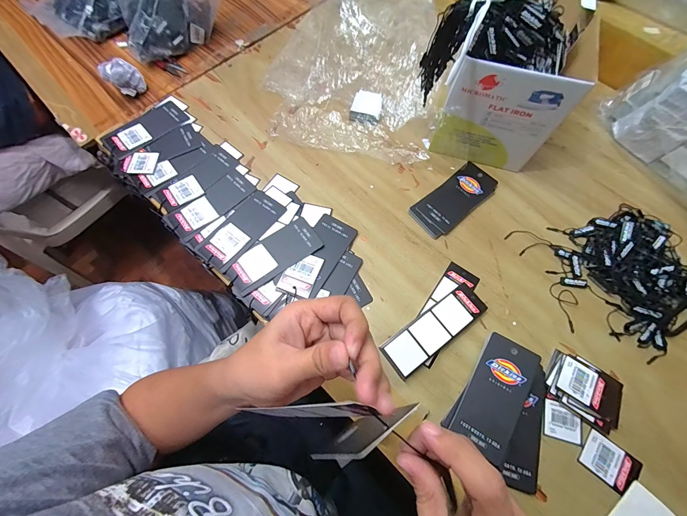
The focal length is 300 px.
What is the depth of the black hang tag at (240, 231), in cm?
36.1
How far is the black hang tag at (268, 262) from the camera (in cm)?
34.7
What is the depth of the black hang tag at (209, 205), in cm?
37.5
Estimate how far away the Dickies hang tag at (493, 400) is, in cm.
28.8
